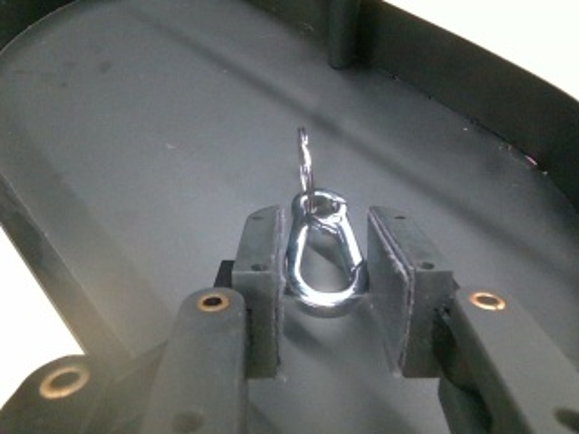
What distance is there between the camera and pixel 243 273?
0.074 meters

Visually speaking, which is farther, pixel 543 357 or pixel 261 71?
pixel 261 71

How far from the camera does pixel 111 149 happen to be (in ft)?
0.533

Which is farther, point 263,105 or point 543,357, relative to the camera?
point 263,105

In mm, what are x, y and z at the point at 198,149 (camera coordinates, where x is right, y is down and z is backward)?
(-37, -27, -159)

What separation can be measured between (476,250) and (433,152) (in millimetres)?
43

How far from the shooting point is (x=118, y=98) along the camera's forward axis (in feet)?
0.584

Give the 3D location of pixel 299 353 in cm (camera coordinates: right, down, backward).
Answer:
(0.3, 4.0, -11.7)

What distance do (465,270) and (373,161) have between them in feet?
0.170

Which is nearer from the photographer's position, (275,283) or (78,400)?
(78,400)

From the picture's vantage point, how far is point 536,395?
0.048 m

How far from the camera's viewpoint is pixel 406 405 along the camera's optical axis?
0.108 m

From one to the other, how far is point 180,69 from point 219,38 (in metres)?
0.027

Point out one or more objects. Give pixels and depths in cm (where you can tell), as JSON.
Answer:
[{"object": "black oval tray", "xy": [132, 136], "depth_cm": 16.5}, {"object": "silver carabiner clip", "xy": [322, 264], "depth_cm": 11.5}, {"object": "small key ring", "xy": [303, 161]}, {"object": "post", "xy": [342, 31], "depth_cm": 16.6}]

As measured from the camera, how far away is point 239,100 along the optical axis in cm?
17.3

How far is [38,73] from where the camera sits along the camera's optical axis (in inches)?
7.49

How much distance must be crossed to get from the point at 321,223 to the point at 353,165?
0.041 metres

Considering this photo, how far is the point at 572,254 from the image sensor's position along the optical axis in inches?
5.01
